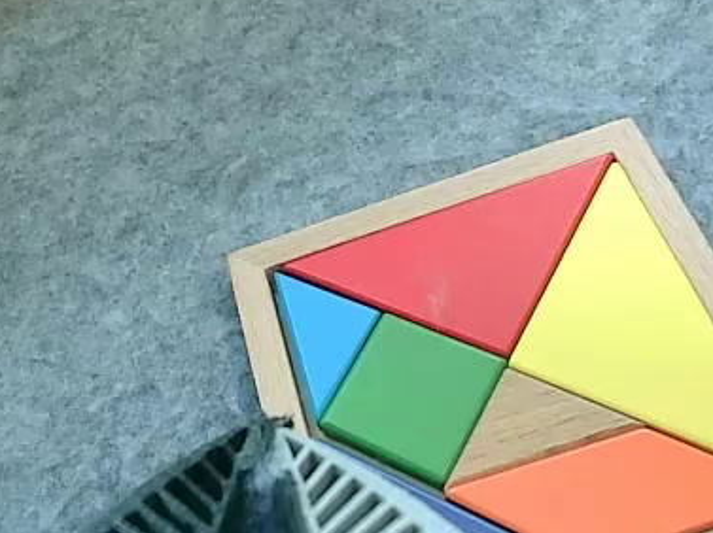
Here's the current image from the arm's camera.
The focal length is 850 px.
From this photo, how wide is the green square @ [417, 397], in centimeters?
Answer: 3.4 cm
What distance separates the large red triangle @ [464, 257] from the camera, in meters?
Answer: 0.227 m
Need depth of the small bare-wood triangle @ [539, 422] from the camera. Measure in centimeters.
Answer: 20.1 cm
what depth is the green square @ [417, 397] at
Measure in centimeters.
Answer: 21.0 cm
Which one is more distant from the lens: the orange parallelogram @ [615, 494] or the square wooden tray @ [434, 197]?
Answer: the square wooden tray
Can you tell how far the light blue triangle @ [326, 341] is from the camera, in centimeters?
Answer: 22.5 cm
